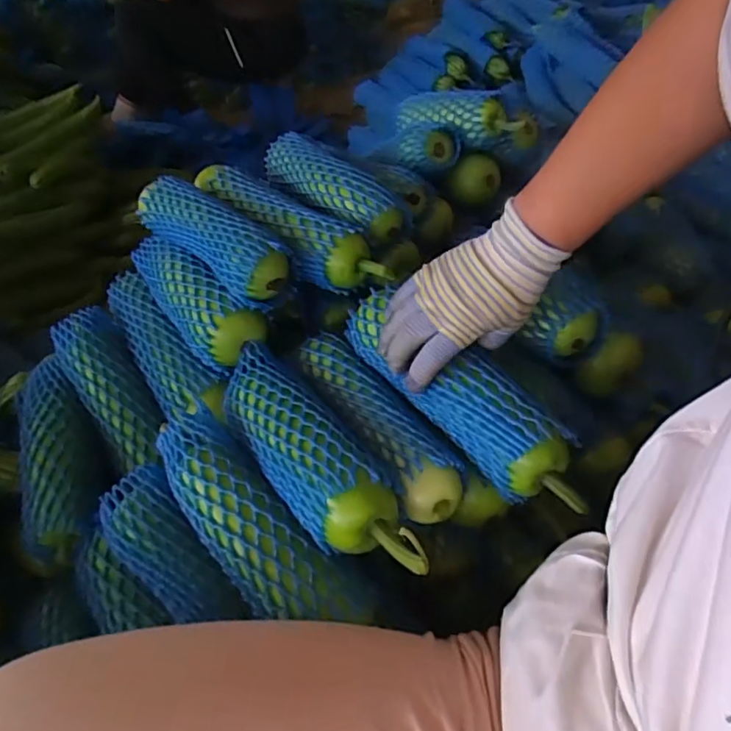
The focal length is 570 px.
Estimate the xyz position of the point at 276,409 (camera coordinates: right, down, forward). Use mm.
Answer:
(-75, 38, 482)

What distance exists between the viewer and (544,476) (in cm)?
42.4

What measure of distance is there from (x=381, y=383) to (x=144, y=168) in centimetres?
104.6

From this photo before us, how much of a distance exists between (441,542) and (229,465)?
0.20 meters

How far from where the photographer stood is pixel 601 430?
1.922 feet

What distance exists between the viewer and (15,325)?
96.2 centimetres

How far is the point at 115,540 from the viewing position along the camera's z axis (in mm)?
461

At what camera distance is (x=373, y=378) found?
0.53 m

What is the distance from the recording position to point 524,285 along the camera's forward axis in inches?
17.44

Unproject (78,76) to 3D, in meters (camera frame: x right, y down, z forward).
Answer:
(-0.957, -0.962, 1.900)

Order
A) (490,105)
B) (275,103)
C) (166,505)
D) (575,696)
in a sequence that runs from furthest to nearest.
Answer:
(275,103) → (490,105) → (166,505) → (575,696)

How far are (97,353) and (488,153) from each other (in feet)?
1.70

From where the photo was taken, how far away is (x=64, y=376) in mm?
600

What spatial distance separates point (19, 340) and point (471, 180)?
76.4cm

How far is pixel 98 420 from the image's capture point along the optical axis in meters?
0.58

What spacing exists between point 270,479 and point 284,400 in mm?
73

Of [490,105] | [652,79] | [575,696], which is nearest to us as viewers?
[575,696]

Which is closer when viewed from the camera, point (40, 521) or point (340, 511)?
point (340, 511)

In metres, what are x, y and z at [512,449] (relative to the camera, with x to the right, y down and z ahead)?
(0.105, 0.060, 0.408)

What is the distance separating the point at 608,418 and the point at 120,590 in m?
0.48

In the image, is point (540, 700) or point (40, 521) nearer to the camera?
point (540, 700)

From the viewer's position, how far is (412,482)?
17.05 inches

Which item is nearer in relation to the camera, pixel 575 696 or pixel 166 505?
pixel 575 696
